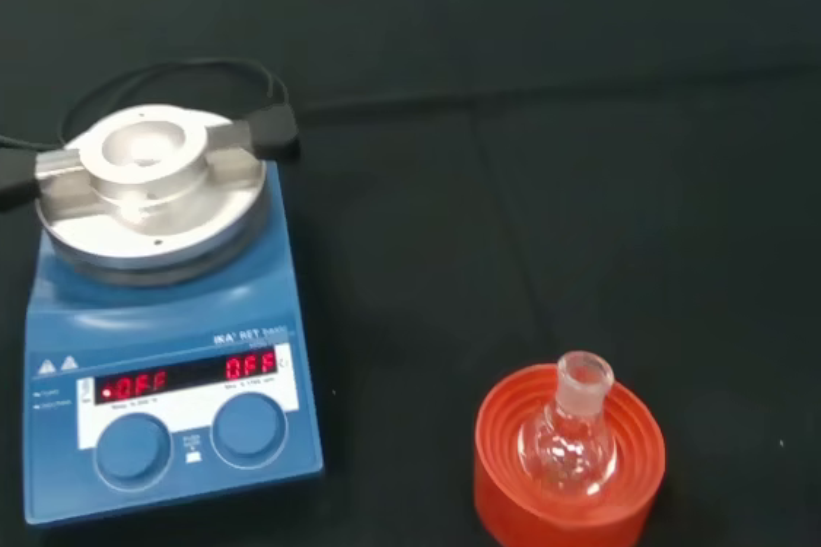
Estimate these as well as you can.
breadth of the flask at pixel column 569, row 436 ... 4.5 cm.
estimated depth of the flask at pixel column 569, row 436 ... 44.9 cm.
